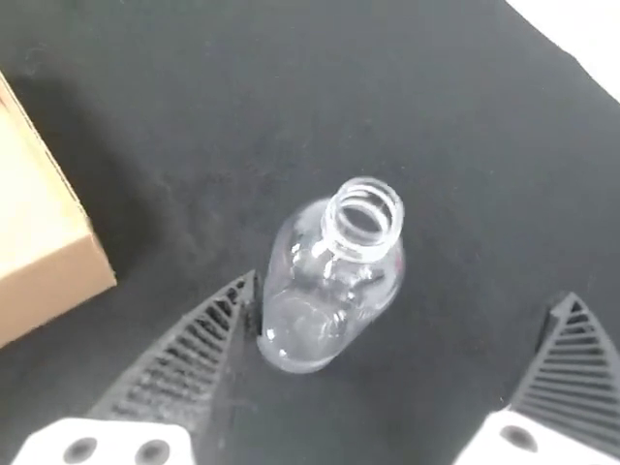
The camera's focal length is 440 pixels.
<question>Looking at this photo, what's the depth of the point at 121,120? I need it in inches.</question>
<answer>9.4 inches</answer>
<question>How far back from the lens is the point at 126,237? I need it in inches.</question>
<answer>8.2 inches</answer>
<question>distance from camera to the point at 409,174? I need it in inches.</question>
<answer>10.0 inches</answer>
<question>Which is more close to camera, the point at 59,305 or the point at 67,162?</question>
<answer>the point at 59,305</answer>
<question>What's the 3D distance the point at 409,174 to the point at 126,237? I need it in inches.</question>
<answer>6.1 inches</answer>
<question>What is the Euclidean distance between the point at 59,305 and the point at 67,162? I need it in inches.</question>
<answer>3.1 inches</answer>
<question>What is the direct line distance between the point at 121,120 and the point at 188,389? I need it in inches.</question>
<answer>7.5 inches</answer>
